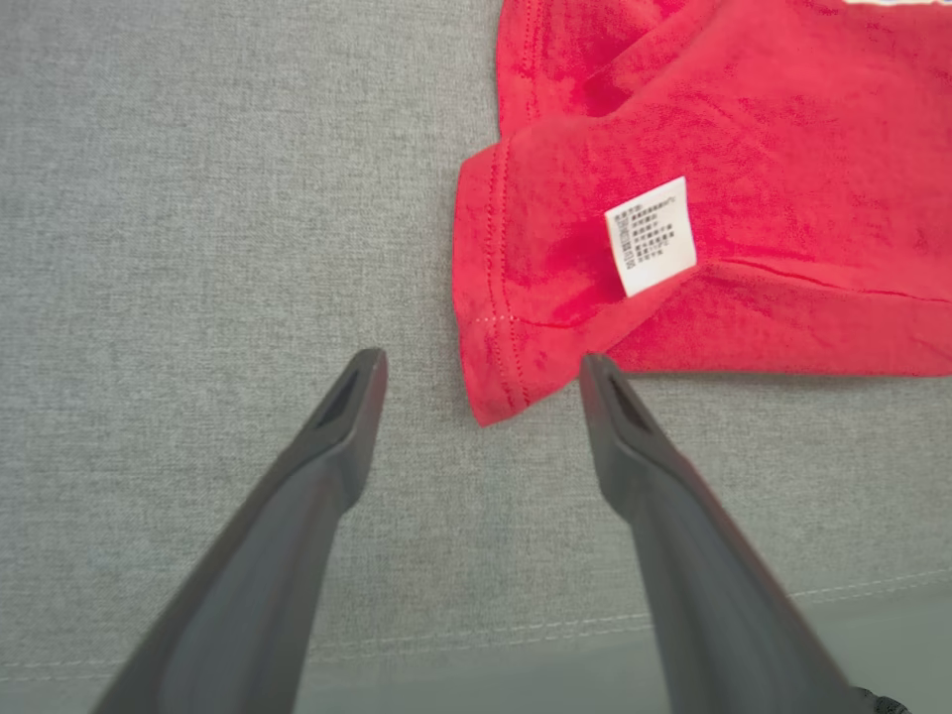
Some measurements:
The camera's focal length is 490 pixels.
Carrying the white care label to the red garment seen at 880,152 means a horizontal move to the right in the frame.
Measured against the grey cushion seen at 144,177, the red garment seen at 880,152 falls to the right in the image.
